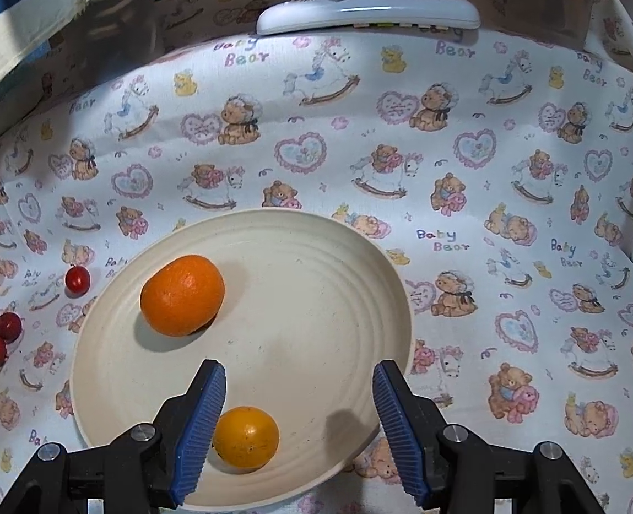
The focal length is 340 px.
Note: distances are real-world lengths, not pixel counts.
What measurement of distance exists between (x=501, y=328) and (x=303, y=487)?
141mm

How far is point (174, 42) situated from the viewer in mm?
249

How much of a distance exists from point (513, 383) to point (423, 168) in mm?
162

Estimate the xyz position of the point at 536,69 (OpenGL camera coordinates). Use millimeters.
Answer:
(158, 137, -176)

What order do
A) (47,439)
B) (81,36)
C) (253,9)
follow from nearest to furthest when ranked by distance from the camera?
(47,439), (81,36), (253,9)

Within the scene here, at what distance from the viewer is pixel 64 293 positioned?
0.782 ft

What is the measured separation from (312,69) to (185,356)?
187mm

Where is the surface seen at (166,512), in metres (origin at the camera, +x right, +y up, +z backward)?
(-0.070, -0.120, -0.114)

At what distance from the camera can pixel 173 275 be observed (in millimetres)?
167

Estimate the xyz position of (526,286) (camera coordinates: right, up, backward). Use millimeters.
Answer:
(152, -18, -209)

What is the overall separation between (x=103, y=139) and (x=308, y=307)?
0.192m

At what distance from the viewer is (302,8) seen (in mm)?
166

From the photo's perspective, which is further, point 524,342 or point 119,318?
point 119,318

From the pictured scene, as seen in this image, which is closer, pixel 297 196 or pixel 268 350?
pixel 268 350

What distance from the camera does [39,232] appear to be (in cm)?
25.2

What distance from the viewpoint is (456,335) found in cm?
17.5

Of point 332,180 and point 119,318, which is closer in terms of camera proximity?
point 119,318

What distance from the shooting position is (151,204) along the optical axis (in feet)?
0.828

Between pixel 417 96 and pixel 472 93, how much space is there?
1.63 inches

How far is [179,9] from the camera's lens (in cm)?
24.8

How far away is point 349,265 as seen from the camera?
0.682 ft

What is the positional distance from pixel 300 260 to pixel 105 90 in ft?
0.627

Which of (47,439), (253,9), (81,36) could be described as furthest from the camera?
(253,9)
